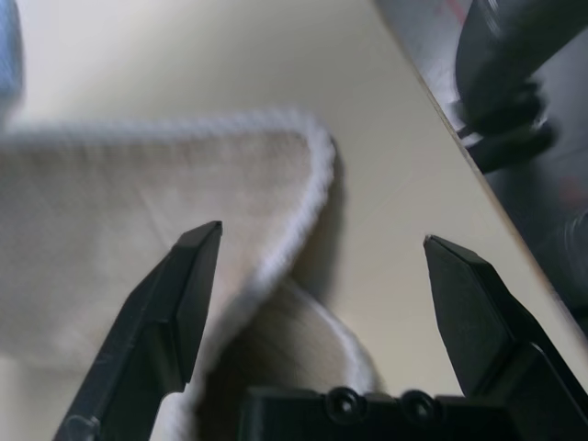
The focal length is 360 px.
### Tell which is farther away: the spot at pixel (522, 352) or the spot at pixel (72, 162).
The spot at pixel (72, 162).

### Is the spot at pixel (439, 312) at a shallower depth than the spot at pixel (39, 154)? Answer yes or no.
Yes.

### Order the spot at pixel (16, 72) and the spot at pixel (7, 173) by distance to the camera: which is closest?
The spot at pixel (7, 173) is the nearer one.

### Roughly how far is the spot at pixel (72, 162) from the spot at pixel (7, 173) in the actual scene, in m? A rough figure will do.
That's roughly 0.03 meters.

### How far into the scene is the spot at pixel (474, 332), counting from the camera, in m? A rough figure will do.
0.09 meters from the camera.

